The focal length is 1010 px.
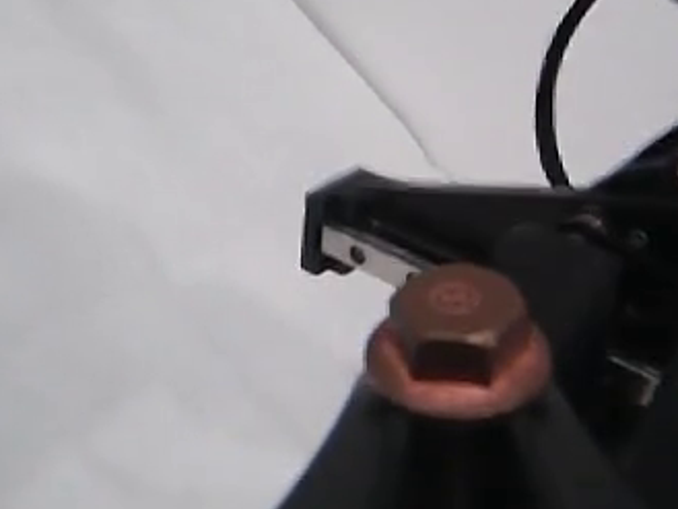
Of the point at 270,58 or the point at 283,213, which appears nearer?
the point at 283,213

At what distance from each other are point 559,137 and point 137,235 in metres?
0.386

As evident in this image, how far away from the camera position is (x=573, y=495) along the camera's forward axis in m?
0.088

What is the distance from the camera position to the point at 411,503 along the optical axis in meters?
0.105

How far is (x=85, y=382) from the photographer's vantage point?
50.9cm

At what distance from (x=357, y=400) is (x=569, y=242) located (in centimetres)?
7.7

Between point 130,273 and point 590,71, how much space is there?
417 mm

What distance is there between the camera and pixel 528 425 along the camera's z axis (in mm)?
101

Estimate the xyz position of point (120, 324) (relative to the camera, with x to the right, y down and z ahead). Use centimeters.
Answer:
(-11.2, 3.6, 54.7)

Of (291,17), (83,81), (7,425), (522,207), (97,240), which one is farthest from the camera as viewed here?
(291,17)

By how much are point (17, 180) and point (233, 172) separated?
0.538ft

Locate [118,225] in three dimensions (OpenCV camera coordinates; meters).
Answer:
(-0.124, -0.017, 0.594)

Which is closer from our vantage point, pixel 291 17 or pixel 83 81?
pixel 83 81

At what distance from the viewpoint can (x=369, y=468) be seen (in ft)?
0.309

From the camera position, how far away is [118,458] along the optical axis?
1.619 feet

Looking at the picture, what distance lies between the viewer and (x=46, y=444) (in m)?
0.476

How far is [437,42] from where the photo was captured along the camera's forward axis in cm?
86.7

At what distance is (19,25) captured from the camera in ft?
2.146

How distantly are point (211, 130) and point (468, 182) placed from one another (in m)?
0.271

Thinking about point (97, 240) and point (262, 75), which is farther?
point (262, 75)

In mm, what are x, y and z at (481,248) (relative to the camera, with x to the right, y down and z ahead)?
(29, -1, 204)

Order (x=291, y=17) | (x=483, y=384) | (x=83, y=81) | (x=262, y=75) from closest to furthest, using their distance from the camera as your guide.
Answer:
1. (x=483, y=384)
2. (x=83, y=81)
3. (x=262, y=75)
4. (x=291, y=17)

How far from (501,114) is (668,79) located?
148 mm
